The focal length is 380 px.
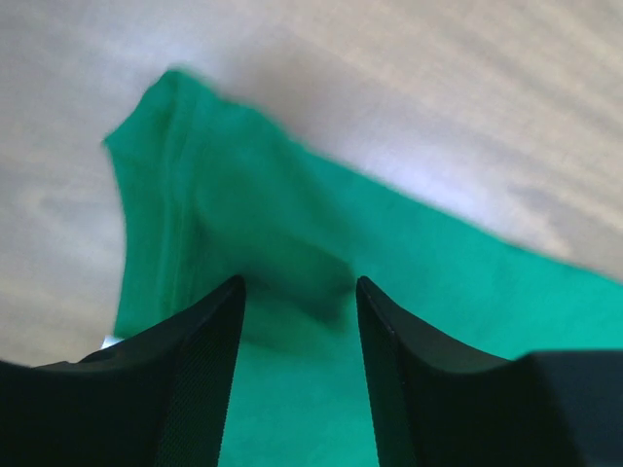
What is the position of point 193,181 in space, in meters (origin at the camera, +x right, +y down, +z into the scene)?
(-0.043, -0.021, 0.135)

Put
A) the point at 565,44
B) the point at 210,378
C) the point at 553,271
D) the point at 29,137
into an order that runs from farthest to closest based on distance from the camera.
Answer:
the point at 553,271 > the point at 565,44 > the point at 29,137 > the point at 210,378

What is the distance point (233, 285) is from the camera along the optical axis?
0.430ft

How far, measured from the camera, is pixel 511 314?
187 mm

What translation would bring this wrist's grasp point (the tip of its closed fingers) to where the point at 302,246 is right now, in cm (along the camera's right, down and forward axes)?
(0.1, -1.3, 0.0)

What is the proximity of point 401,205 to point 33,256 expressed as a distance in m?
0.142

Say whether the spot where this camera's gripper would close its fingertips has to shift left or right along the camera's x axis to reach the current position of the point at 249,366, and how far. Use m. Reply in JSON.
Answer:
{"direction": "left", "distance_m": 0.021}

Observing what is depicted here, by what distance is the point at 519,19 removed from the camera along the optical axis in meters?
0.146

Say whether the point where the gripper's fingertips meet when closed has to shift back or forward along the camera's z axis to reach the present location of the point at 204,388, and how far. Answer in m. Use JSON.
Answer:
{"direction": "back", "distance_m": 0.056}

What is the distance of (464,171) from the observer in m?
0.161

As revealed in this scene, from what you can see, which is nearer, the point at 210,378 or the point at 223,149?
the point at 210,378

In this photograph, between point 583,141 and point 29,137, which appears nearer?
point 29,137

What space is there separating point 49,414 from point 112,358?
2.8 cm

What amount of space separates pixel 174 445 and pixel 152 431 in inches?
0.49

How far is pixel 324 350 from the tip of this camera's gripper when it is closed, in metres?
0.038

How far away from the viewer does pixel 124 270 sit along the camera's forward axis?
0.145 m

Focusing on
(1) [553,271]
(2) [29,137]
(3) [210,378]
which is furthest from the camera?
(1) [553,271]

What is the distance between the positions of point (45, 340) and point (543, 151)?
221 millimetres

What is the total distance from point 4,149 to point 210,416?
4.38 inches

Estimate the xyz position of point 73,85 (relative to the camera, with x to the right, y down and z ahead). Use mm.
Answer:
(-79, -51, 124)

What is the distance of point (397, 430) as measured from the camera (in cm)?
7.5

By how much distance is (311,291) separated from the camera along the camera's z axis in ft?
0.517

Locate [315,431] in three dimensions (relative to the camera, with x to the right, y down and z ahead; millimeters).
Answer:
(1, 91, 180)

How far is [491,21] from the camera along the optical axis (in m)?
0.144

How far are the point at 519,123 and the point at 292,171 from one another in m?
0.099

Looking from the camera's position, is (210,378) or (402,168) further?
(402,168)

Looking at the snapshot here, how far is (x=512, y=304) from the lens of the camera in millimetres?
185
